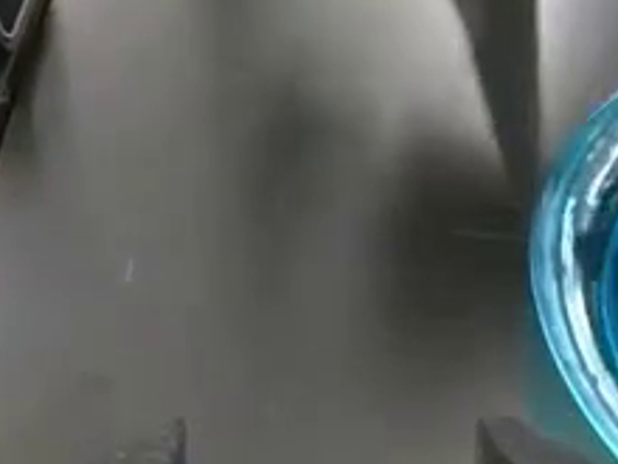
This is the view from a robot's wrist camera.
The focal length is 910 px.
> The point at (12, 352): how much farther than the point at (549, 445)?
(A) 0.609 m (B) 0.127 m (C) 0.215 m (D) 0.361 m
B
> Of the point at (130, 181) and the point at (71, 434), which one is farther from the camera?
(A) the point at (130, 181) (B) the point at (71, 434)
A
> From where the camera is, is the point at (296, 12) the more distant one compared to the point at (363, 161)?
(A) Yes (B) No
A
